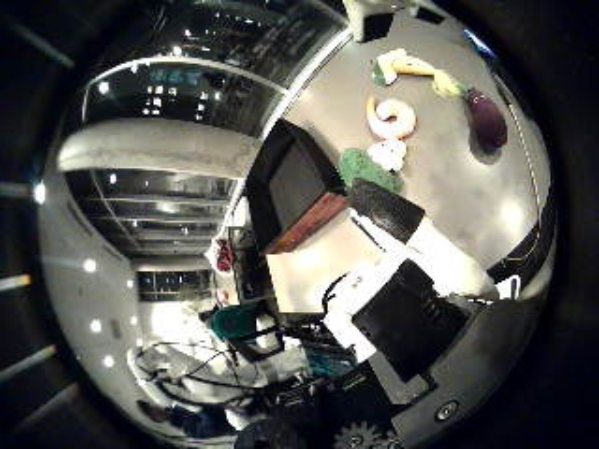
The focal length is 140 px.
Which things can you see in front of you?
I can see a dark box, a purple eggplant-like item, a curled peach-coloured item, a green item, some yellow and white items, and part of a gripper.
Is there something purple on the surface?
Yes, there is.
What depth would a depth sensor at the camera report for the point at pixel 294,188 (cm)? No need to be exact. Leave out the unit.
58
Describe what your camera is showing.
A round fisheye view shows a grey tabletop with a dark open box and several colourful food-like items, beside large windows in a room with ceiling lights.
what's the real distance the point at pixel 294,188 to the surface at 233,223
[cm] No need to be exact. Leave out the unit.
245
